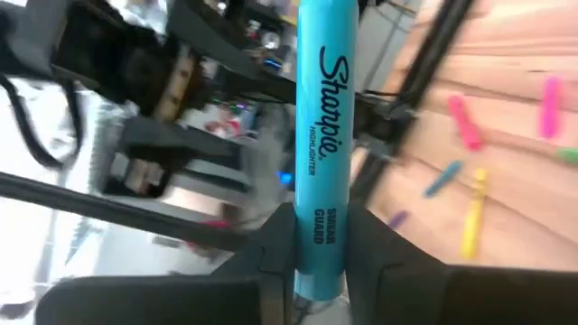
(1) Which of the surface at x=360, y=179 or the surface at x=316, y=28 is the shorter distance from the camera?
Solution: the surface at x=316, y=28
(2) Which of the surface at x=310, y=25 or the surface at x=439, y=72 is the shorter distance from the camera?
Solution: the surface at x=310, y=25
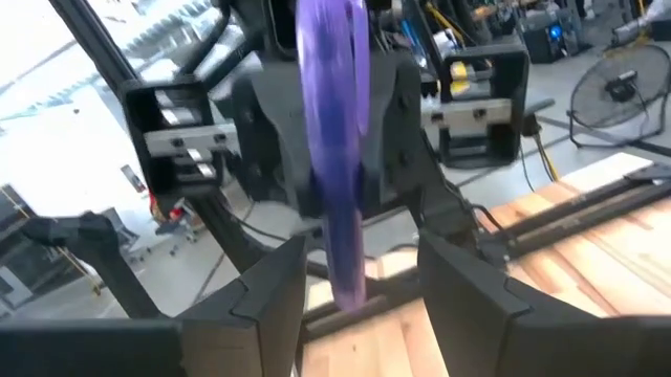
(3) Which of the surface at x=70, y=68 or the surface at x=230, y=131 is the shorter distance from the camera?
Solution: the surface at x=230, y=131
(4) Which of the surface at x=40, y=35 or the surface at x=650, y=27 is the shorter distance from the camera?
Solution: the surface at x=650, y=27
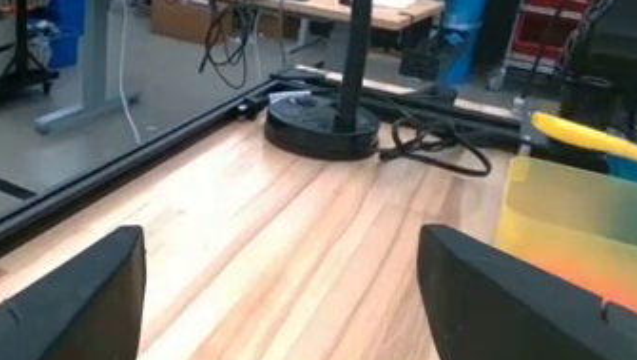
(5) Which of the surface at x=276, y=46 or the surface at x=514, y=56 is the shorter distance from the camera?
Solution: the surface at x=276, y=46
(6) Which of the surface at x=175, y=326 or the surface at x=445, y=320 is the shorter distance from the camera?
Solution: the surface at x=445, y=320
